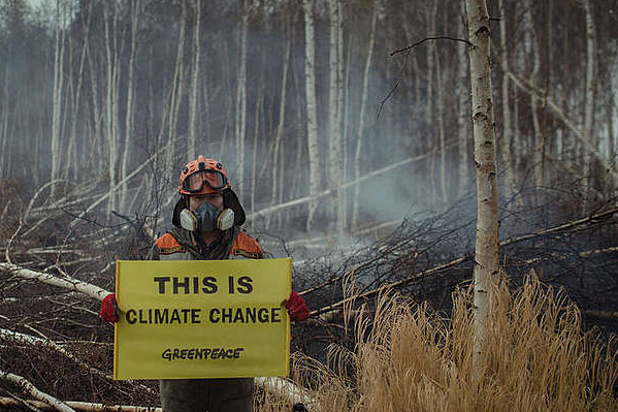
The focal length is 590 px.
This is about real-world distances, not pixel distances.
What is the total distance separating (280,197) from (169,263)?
17.3 metres

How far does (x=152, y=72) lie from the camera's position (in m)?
22.8

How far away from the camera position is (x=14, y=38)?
26.5m

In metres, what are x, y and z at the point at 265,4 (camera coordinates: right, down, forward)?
(-1.51, -6.69, 20.14)

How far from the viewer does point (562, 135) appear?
21.8m

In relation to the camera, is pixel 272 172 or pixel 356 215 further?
pixel 272 172

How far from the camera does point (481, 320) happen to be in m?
3.64

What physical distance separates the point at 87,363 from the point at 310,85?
9103 millimetres

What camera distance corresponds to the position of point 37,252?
8.60 metres

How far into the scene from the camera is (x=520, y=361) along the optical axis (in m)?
3.51

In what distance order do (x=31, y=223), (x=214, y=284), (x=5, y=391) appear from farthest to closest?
(x=31, y=223), (x=5, y=391), (x=214, y=284)

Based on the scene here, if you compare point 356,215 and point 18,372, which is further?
point 356,215

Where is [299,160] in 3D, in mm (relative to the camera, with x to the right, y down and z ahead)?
(-411, -1732, 23050)

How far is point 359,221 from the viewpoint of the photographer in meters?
19.0

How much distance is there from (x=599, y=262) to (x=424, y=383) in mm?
2767

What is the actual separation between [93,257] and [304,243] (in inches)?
216

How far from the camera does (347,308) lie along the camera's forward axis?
493 centimetres

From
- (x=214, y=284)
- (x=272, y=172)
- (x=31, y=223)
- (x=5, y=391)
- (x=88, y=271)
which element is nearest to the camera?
(x=214, y=284)

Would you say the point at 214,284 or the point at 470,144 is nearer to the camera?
the point at 214,284

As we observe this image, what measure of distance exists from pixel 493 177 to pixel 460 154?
15.6 m

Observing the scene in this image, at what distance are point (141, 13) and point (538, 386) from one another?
787 inches

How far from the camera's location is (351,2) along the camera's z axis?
808 inches

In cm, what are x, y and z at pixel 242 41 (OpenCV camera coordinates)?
(-219, -529, 1935)
